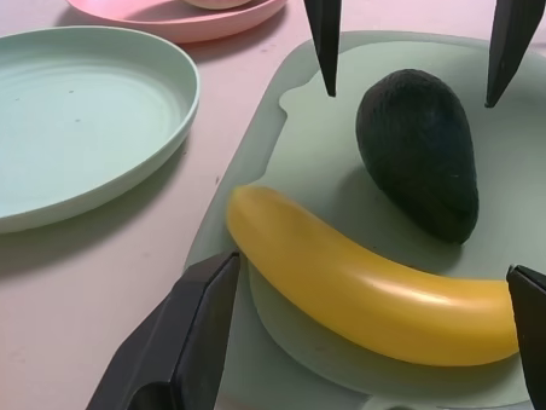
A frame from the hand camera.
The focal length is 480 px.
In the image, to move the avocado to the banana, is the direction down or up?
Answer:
down
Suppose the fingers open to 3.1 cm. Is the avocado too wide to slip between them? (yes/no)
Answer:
yes
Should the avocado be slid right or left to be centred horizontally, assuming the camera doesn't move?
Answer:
left
